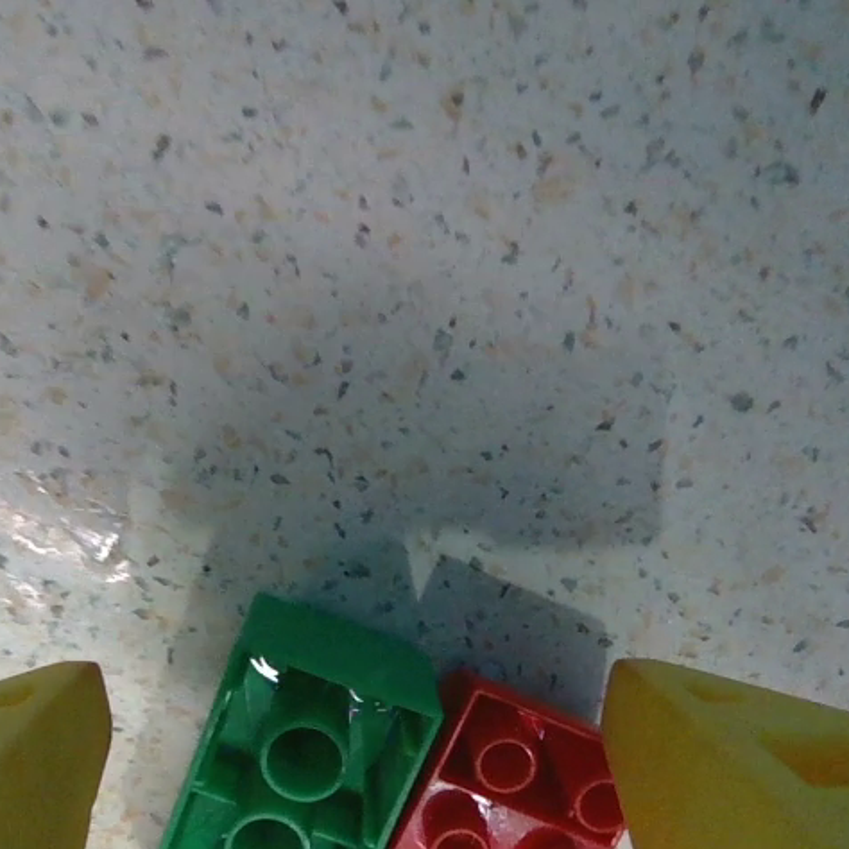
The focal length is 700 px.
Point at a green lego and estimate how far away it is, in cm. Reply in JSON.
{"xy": [325, 720], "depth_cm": 10.2}
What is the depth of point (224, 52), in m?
0.110
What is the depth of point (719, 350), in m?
0.115
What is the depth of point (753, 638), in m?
0.121
